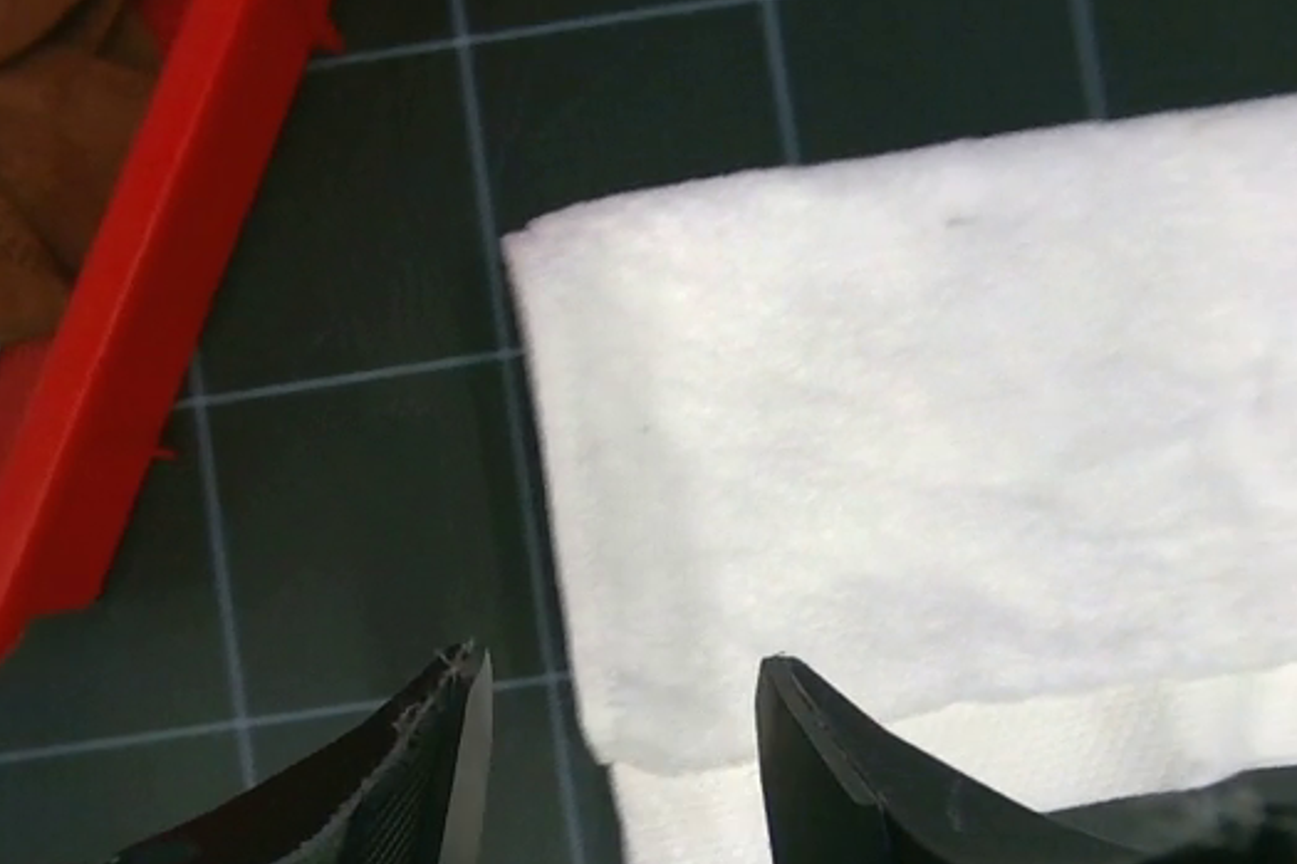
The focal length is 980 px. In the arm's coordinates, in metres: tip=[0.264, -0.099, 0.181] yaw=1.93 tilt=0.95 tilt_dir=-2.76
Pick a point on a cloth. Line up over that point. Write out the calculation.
Cloth: at (986, 429)
Going straight down, the gripper lands at: (642, 654)
Offset right in the picture ≈ 0.102 m
Offset up in the picture ≈ 0.066 m
Picture right, in the arm's axes = (cos(yaw), sin(yaw)) = (cos(1.93), sin(1.93)) = (-0.352, 0.936)
Picture up, in the arm's axes = (-sin(yaw), cos(yaw)) = (-0.936, -0.352)
Move = offset right * picture right + offset up * picture up = 0.102 * (-0.352, 0.936) + 0.066 * (-0.936, -0.352) = (-0.098, 0.072) m
New position = tip + move = (0.264, -0.099) + (-0.098, 0.072) = (0.166, -0.027) m
Distance to move = sqrt((-0.098)^2 + 0.072^2) = 0.122 m
Lined up to begin with (within 0.02 m)? 0.122 >= 0.02, so no
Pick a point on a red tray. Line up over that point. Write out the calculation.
Red tray: at (8, 540)
Going straight down, the gripper lands at: (642, 654)
Offset right in the picture ≈ -0.159 m
Offset up in the picture ≈ 0.029 m
Picture right, in the arm's axes = (cos(yaw), sin(yaw)) = (cos(1.93), sin(1.93)) = (-0.352, 0.936)
Picture up, in the arm's axes = (-sin(yaw), cos(yaw)) = (-0.936, -0.352)
Move = offset right * picture right + offset up * picture up = -0.159 * (-0.352, 0.936) + 0.029 * (-0.936, -0.352) = (0.029, -0.159) m
New position = tip + move = (0.264, -0.099) + (0.029, -0.159) = (0.293, -0.258) m
Distance to move = sqrt(0.029^2 + (-0.159)^2) = 0.162 m
Lined up to begin with (within 0.02 m)? 0.162 >= 0.02, so no
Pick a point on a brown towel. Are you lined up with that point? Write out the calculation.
Brown towel: at (3, 73)
Going straight down, the gripper lands at: (642, 654)
Offset right in the picture ≈ -0.185 m
Offset up in the picture ≈ 0.168 m
Picture right, in the arm's axes = (cos(yaw), sin(yaw)) = (cos(1.93), sin(1.93)) = (-0.352, 0.936)
Picture up, in the arm's axes = (-sin(yaw), cos(yaw)) = (-0.936, -0.352)
Move = offset right * picture right + offset up * picture up = -0.185 * (-0.352, 0.936) + 0.168 * (-0.936, -0.352) = (-0.092, -0.232) m
New position = tip + move = (0.264, -0.099) + (-0.092, -0.232) = (0.172, -0.331) m
Distance to move = sqrt((-0.092)^2 + (-0.232)^2) = 0.250 m
Lined up (within 0.02 m)? 0.250 >= 0.02, so no
